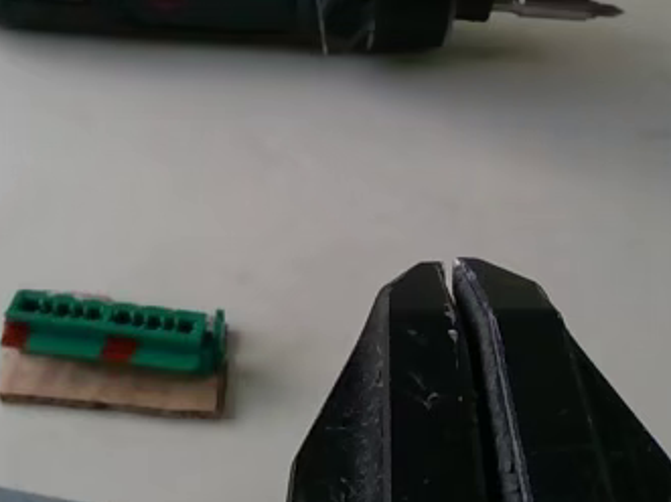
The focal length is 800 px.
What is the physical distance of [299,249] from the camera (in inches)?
8.70

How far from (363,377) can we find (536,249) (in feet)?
0.541

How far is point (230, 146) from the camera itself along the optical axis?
0.817 ft

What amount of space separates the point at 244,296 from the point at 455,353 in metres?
0.141

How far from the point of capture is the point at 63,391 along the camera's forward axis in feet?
0.597

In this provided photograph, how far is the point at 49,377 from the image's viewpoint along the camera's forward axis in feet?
0.603

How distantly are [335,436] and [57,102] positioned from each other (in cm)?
22.2

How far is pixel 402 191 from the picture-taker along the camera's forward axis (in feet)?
0.786

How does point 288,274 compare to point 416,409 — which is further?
point 288,274

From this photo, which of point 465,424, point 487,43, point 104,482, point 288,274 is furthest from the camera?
point 487,43

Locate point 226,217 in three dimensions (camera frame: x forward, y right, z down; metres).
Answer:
(0.228, -0.031, -0.010)

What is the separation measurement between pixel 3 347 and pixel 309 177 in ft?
0.318

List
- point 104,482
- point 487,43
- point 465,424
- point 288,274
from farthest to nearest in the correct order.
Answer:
point 487,43 → point 288,274 → point 104,482 → point 465,424

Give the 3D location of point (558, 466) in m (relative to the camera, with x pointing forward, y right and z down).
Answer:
(0.062, 0.017, 0.017)

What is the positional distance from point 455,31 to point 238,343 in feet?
0.547

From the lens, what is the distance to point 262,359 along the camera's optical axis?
7.71 inches

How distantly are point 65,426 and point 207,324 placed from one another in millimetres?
38

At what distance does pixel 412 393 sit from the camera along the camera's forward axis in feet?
0.221

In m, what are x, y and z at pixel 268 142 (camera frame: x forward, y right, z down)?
(0.251, -0.021, -0.034)

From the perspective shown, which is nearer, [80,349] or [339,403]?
[339,403]

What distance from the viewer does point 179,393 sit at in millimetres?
183

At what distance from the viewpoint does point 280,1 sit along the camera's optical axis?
0.263 meters

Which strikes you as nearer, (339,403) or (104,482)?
(339,403)
